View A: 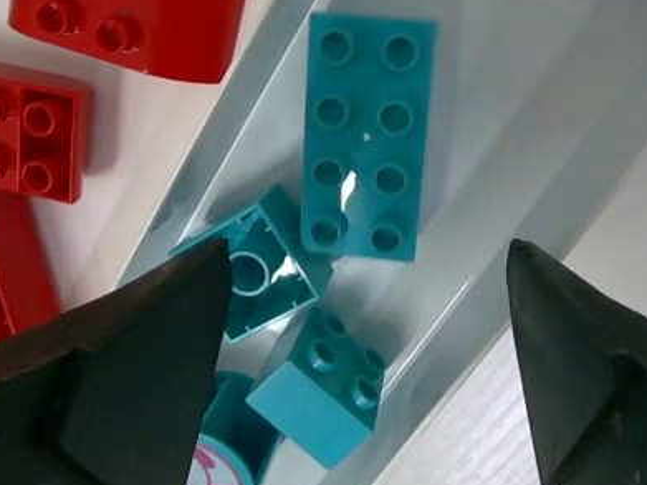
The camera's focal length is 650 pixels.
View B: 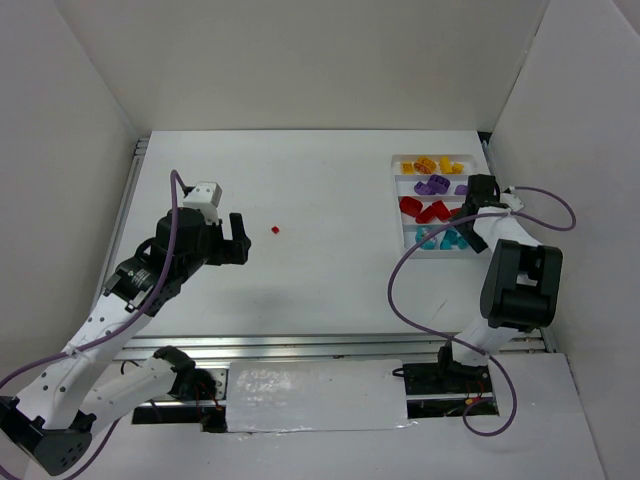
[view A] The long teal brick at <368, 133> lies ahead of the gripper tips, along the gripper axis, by 3 centimeters.
